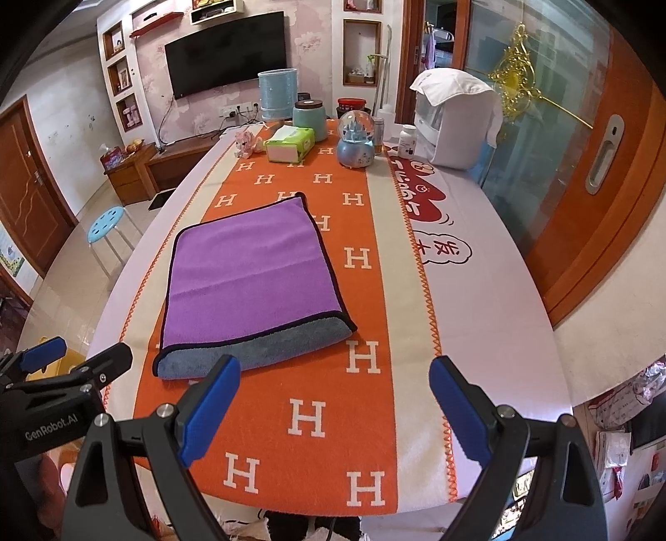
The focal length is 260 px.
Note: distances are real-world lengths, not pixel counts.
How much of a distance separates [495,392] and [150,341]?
53.1 centimetres

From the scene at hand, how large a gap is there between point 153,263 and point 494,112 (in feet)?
2.96

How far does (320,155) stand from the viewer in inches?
26.39

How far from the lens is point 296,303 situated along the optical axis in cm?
37.0

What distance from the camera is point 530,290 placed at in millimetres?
391

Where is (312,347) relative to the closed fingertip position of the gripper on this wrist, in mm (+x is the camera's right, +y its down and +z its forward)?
(-29, 42, 191)

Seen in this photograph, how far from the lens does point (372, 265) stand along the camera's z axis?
420 mm

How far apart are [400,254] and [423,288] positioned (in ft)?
0.25

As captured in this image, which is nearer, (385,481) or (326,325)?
(385,481)

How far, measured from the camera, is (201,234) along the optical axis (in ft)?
1.53

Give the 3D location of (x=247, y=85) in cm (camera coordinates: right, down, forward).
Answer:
(-75.5, -173.5, 160.2)

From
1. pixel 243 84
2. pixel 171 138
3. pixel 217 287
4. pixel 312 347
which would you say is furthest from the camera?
pixel 171 138

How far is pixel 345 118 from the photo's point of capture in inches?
21.31

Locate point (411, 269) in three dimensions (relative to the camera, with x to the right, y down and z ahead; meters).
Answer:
(0.130, -0.029, 0.415)

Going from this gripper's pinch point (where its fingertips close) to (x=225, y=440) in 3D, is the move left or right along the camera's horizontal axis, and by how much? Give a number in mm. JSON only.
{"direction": "left", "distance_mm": 137}

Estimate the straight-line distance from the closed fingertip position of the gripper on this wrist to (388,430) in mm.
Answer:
205

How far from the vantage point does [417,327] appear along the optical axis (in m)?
0.35

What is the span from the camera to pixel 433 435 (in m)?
0.26

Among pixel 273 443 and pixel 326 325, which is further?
pixel 326 325

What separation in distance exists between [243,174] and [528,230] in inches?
29.64

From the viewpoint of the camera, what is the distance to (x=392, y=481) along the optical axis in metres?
0.23

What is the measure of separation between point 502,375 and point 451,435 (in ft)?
0.41

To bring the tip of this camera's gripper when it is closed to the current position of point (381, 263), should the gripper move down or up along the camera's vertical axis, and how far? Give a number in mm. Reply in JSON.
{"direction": "up", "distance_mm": 75}

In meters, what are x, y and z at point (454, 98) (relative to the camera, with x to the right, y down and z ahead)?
(0.297, -0.464, 0.448)

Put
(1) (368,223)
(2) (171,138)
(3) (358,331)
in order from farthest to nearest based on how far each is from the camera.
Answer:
(2) (171,138), (1) (368,223), (3) (358,331)

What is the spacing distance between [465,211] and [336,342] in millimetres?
441

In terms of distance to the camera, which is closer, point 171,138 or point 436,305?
point 436,305
